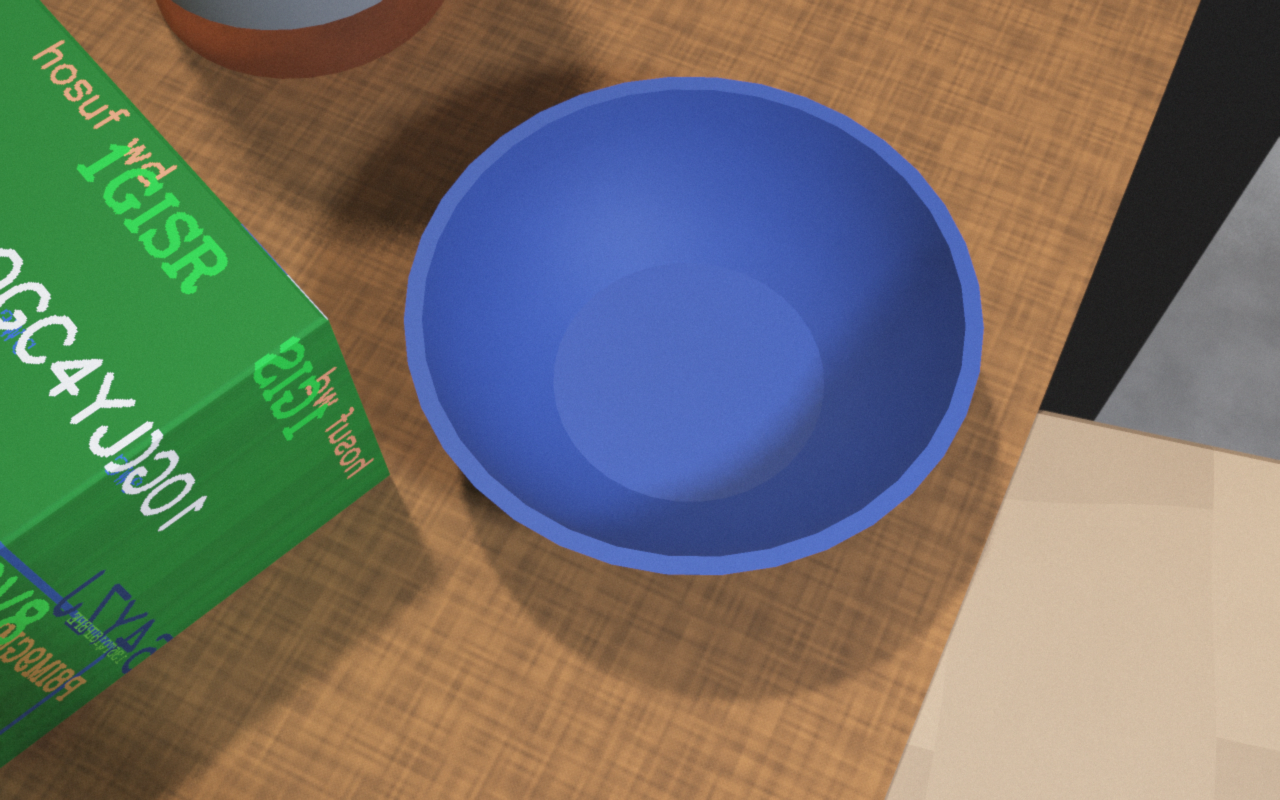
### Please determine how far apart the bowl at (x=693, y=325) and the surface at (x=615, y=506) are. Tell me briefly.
They're about 4cm apart.

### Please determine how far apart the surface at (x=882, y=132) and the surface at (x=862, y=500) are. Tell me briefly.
They're about 10cm apart.

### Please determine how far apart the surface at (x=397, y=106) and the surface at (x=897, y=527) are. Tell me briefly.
They're about 14cm apart.

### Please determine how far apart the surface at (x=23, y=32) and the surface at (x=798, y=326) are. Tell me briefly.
They're about 14cm apart.

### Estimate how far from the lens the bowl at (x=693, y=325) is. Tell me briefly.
About 26cm.

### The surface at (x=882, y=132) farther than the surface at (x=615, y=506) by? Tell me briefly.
Roughly 5cm farther from the camera.

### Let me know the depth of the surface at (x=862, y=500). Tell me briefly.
It's about 22cm away.

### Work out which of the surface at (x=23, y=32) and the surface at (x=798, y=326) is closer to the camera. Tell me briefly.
It's the surface at (x=23, y=32).

